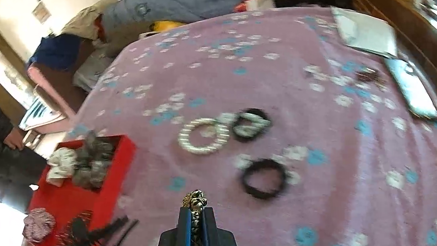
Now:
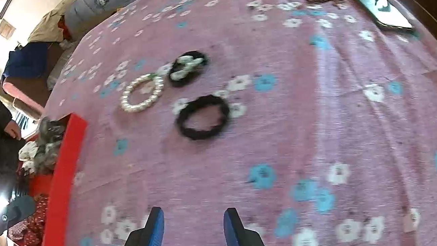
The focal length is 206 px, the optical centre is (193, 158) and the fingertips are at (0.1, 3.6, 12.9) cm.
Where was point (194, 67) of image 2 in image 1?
[261, 128]
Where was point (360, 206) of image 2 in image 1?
out of view
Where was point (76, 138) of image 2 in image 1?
[125, 162]
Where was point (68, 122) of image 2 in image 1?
[119, 143]
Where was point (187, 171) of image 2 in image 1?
[245, 222]
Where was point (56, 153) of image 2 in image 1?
[104, 173]
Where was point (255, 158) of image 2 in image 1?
[302, 222]
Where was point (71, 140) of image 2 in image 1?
[120, 162]
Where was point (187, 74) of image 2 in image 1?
[255, 134]
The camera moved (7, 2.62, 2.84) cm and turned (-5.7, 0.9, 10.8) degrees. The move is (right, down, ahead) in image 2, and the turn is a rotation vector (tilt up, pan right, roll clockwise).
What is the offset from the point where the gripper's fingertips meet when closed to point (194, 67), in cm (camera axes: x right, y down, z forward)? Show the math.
In image 1: (261, 128)
Lens distortion: small
Without the rotation = (261, 128) rotated by (5.7, -0.9, -10.8) degrees = (250, 95)
Parallax in x = 250 - 194 = 56 px
Pixels from centre = 250 - 193 = 57 px
Depth = (focal length * move right - pixels from centre * move ahead) / parallax = (206 * 7 - 57 * 2.84) / 56 = (1442 - 161.88) / 56 = 1280.12 / 56 = 22.9 cm
Right of the camera: about 0.2 cm
Down from the camera: about -10.9 cm
Offset = (right, down, depth) - fingertips = (0.2, -10.9, 22.9) - (0.1, 3.6, 12.9) = (0.1, -14.5, 10.0) cm
If I closed now, would that point be between the fingertips? no
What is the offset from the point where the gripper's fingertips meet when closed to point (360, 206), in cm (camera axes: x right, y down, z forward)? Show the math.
In image 1: out of view, so can't triangulate
Estimated depth: about 11.4 cm
Right of the camera: about 12.6 cm
Down from the camera: about 3.6 cm
Offset = (right, down, depth) - fingertips = (12.6, 3.6, 11.4) - (0.1, 3.6, 12.9) = (12.5, 0.0, -1.5) cm
If I closed now, would that point be between the fingertips? no
